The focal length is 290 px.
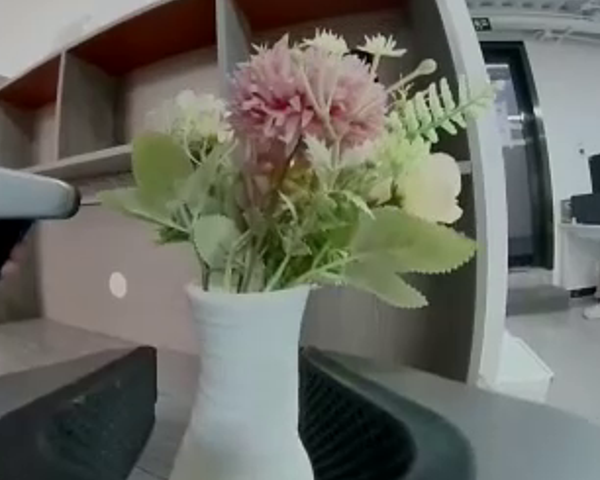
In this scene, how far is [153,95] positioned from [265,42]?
0.207 metres

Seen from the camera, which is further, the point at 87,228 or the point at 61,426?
the point at 87,228

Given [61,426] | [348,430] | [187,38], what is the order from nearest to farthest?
1. [61,426]
2. [348,430]
3. [187,38]

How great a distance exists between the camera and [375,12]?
35.4 cm

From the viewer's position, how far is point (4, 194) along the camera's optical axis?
11.2cm

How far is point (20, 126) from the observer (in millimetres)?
418

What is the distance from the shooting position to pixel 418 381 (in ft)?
0.282

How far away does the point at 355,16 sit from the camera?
0.358 meters

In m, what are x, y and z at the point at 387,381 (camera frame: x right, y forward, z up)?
(0.027, 0.087, -0.041)

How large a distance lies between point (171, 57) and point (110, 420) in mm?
507

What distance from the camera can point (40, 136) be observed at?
0.451 meters

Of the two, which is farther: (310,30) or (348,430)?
(310,30)

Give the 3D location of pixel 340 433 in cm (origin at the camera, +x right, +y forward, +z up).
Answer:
(1.4, 8.7, -5.9)

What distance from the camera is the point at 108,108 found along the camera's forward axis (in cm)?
40.8

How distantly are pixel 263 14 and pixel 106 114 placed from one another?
0.313m

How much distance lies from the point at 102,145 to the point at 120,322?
1.042 feet

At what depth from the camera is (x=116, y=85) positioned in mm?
416

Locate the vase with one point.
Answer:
(234, 453)
